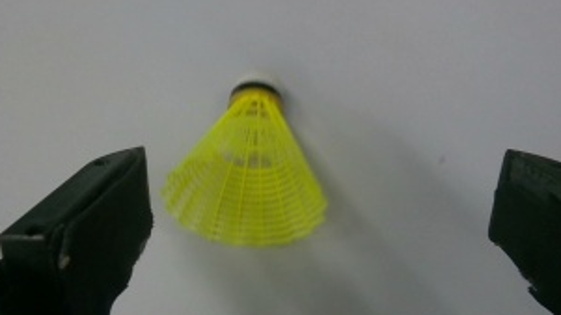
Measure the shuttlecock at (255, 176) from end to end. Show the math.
Physical span: about 6.7 cm
Opposite edges: (204, 138), (318, 225)
Span in pixels = sqrt((318 - 204)^2 + (225 - 138)^2) = 143 px
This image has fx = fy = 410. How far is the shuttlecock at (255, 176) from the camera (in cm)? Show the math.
Distance = focal length * physical span / span in pixels = 410 * 6.7 / 143 = 19.2 cm
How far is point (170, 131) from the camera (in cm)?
20.8
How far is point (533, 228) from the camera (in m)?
0.079
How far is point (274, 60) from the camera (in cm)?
22.6
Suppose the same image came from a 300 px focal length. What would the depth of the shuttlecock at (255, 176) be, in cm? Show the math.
Distance = focal length * physical span / span in pixels = 300 * 6.7 / 143 = 14.1 cm
